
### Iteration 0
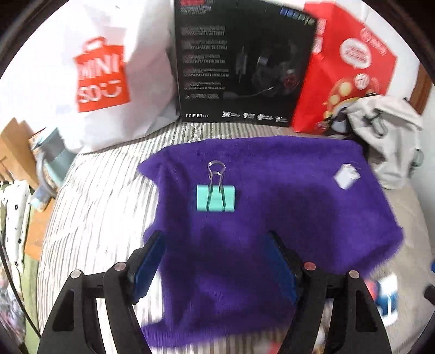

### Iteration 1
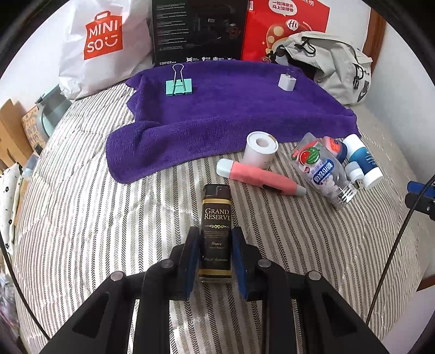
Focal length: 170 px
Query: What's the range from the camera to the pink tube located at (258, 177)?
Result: Approx. 14.5 centimetres
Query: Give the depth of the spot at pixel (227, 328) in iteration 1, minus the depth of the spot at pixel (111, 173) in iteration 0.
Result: -13.2 centimetres
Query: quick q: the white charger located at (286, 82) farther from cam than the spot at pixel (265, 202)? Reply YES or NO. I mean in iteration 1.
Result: YES
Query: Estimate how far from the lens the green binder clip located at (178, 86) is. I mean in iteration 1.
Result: Approx. 22.1 centimetres
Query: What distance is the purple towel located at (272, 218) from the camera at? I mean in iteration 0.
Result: Approx. 18.1 centimetres
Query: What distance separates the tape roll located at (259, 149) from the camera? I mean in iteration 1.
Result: Approx. 13.8 centimetres
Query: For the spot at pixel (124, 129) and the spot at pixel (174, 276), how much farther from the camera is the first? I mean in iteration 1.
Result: Approx. 5.6 centimetres
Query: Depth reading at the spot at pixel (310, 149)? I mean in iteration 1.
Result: Approx. 14.3 centimetres
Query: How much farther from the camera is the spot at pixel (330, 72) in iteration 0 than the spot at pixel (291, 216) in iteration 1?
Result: 3.1 centimetres
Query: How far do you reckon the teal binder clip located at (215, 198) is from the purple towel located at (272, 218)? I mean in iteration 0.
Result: Approx. 6.9 centimetres
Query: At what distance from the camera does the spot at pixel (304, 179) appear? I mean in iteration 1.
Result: Approx. 15.6 centimetres
